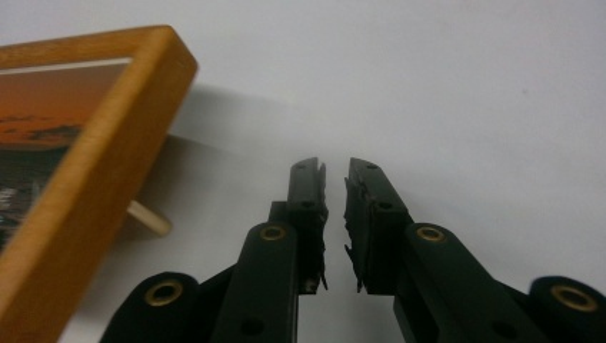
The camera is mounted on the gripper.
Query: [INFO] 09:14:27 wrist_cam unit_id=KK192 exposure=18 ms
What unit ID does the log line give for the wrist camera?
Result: KK192
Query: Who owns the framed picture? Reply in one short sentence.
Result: I can't tell from the photo who owns it.
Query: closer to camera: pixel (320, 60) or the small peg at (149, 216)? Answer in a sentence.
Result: That would be the small peg at (149, 216).
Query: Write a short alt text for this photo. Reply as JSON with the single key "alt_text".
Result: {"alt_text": "Black gripper fingers over a pale surface, with part of a wooden-framed sunset picture on the left"}
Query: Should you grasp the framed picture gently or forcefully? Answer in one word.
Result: Gently
